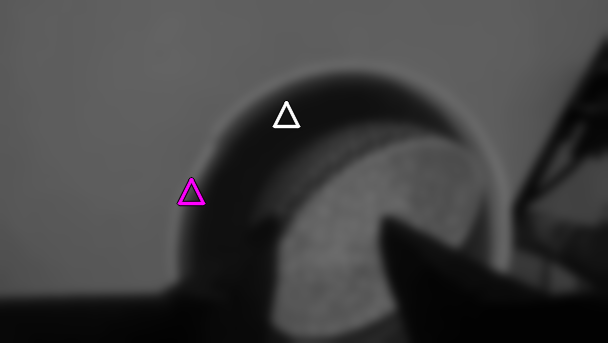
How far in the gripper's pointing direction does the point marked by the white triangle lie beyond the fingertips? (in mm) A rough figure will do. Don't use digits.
Seventy-one millimetres
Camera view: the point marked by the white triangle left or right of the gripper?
Left
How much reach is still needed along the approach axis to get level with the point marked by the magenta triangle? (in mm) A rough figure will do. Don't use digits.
Thirty-three millimetres
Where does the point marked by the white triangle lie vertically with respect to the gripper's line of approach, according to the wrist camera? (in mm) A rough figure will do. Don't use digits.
Up by twenty-nine millimetres
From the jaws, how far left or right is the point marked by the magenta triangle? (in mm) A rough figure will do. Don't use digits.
Left by sixty-three millimetres
